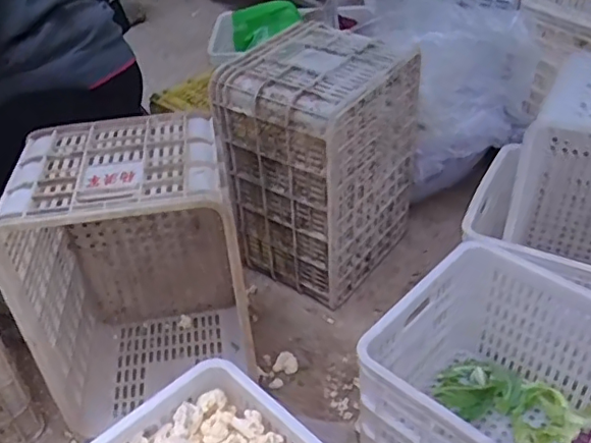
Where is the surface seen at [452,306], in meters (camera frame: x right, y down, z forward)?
(0.310, 0.166, 1.178)

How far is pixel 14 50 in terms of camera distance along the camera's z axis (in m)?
1.351

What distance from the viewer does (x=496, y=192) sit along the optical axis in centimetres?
140.1

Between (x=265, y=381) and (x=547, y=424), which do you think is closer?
(x=547, y=424)

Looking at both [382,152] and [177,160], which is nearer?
[177,160]

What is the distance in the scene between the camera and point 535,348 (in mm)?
1157

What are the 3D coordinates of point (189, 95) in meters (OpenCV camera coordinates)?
(-0.280, -0.332, 1.563)

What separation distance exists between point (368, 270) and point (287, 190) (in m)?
0.373

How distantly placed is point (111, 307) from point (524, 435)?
2.989 feet

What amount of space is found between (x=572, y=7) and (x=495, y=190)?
607mm

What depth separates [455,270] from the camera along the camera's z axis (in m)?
1.114

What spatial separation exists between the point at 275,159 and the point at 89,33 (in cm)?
56.7

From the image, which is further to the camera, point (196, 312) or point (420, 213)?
point (420, 213)

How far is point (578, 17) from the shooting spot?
159.0 centimetres

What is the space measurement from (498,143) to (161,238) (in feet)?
2.873

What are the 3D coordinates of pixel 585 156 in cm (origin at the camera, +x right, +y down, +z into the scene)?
(62.6, -14.1, 129.8)

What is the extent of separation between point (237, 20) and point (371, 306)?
4.617 feet

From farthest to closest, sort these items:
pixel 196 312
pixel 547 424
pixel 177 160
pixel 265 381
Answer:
pixel 196 312 → pixel 265 381 → pixel 547 424 → pixel 177 160

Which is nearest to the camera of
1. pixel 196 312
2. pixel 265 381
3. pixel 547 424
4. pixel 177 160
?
pixel 177 160

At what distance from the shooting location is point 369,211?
1385 mm

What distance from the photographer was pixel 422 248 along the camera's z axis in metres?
1.575

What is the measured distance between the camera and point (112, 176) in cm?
94.7

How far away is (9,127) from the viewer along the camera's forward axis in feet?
4.635
